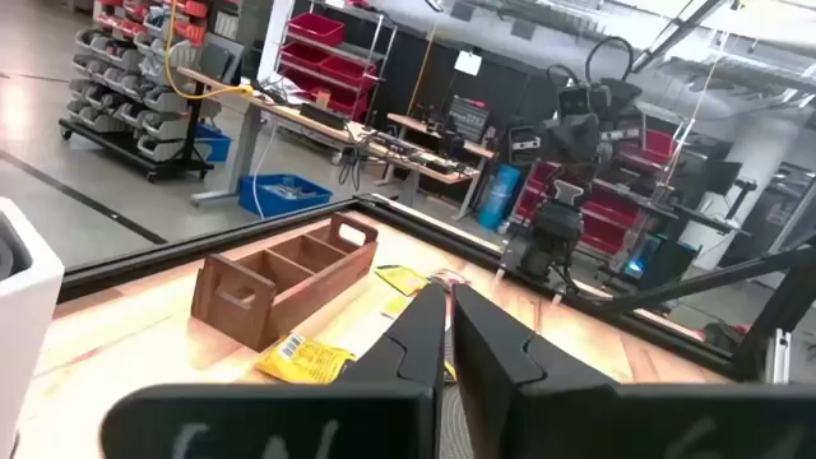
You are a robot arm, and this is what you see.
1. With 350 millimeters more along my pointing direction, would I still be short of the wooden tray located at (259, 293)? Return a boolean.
false
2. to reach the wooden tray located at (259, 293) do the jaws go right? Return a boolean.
false
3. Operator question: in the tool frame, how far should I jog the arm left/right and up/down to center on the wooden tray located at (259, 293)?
140 millimeters to the left, then 112 millimeters down
